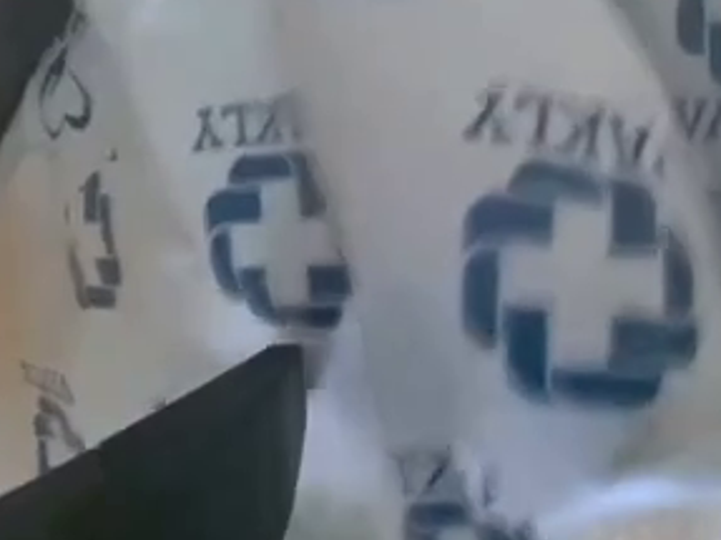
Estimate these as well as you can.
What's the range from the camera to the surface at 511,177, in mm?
Maybe 91mm.

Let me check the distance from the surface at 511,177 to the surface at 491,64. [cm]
Best guess: 1.3cm.

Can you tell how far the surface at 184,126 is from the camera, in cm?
Around 11.9cm.

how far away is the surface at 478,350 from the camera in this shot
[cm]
Around 9.5cm.

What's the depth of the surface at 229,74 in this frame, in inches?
4.5in.

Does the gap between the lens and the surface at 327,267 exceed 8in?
no

